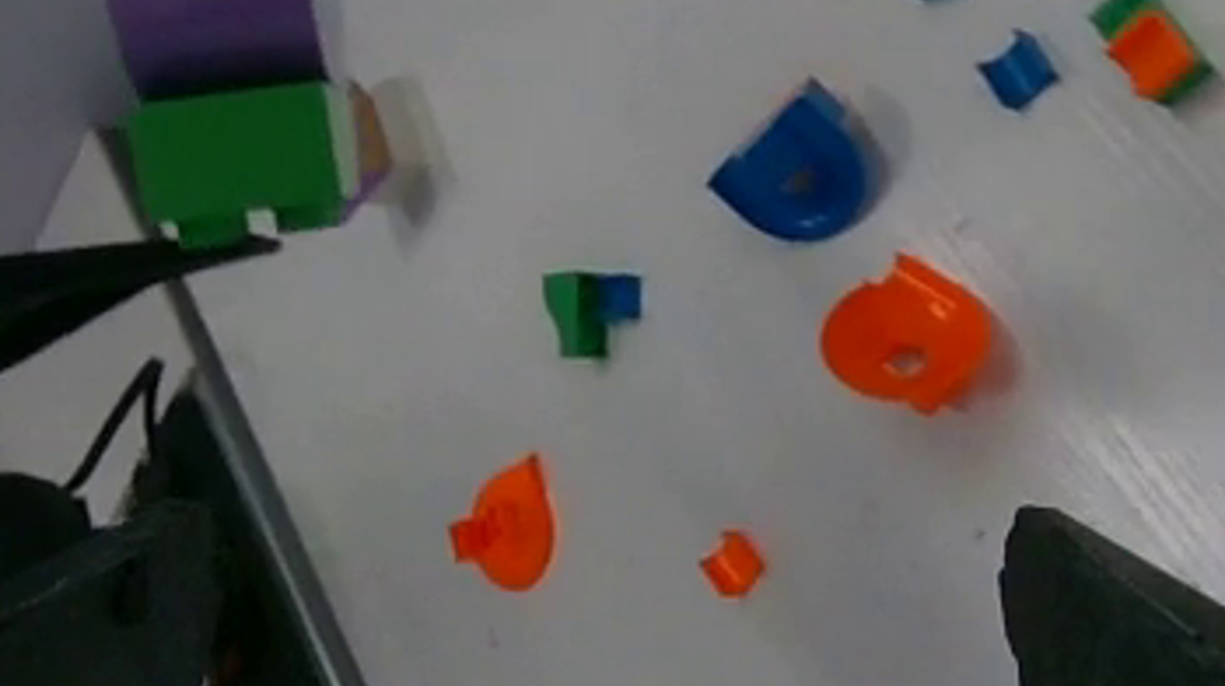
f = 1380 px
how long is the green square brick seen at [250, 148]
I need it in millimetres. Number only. 32
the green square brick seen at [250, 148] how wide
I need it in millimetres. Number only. 21
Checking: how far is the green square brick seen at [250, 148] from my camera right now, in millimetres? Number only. 222
